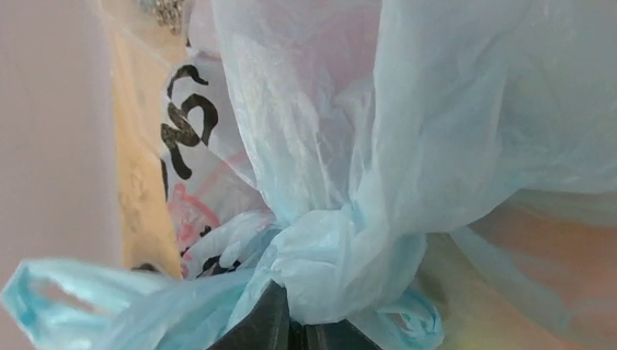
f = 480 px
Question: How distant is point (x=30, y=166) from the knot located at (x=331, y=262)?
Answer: 55.7 centimetres

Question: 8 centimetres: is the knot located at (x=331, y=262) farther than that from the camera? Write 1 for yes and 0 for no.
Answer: 1

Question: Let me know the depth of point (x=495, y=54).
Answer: 12.7 centimetres

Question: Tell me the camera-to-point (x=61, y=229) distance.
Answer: 64.5 centimetres

